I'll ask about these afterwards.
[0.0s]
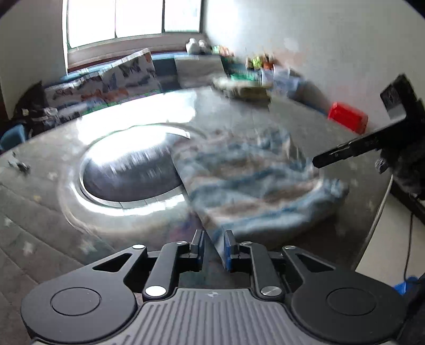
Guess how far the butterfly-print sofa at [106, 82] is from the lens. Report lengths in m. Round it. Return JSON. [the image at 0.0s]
{"result_m": 1.49}
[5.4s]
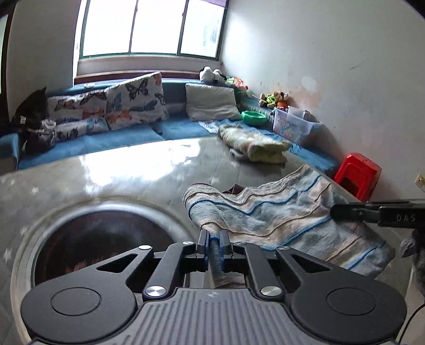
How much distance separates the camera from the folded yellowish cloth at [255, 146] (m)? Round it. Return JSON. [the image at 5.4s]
{"result_m": 0.50}
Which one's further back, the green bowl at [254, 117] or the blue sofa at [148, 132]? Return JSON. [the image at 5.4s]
{"result": "green bowl"}
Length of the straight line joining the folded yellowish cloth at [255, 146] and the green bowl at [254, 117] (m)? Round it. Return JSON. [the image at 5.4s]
{"result_m": 1.45}
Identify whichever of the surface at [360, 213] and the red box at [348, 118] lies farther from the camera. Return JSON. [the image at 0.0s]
{"result": "red box at [348, 118]"}
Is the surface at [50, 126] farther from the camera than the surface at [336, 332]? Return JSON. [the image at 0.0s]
{"result": true}
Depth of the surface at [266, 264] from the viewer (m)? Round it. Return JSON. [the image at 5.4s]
{"result_m": 0.08}
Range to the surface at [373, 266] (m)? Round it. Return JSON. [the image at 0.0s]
{"result_m": 0.17}
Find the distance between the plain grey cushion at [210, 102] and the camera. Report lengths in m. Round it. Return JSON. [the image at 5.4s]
{"result_m": 1.97}
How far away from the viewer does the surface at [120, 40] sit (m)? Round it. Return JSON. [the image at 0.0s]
{"result_m": 1.91}
